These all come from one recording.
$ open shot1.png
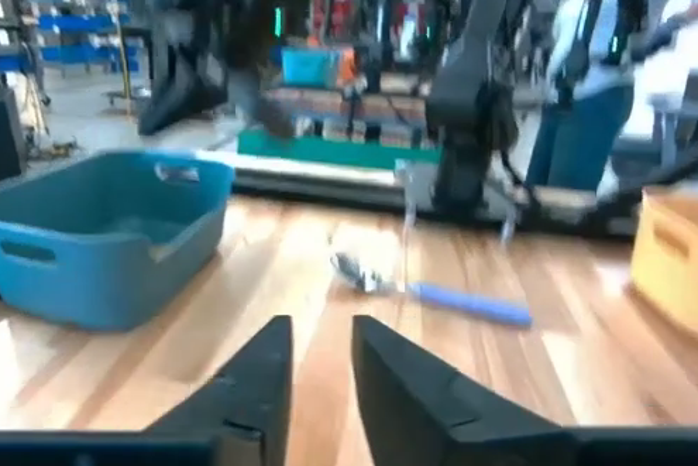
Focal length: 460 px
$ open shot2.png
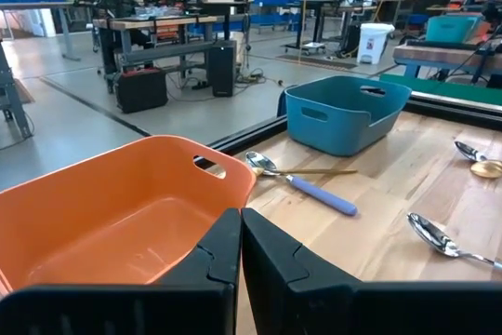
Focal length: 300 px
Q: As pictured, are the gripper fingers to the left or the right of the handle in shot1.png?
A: left
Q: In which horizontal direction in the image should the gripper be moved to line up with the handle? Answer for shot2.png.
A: right
